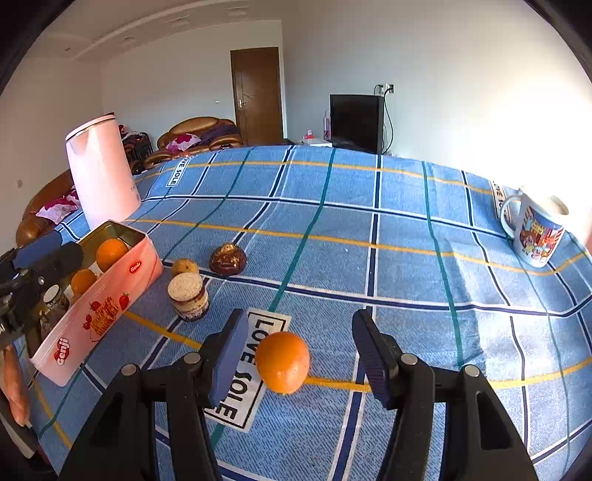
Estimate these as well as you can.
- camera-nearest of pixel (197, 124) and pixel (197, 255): pixel (197, 255)
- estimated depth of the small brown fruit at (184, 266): 19.9 centimeters
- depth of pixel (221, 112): 333.8 centimeters
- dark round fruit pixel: (228, 258)
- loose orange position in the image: (283, 362)
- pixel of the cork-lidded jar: (189, 296)
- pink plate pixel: not in view
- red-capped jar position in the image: no red-capped jar in view
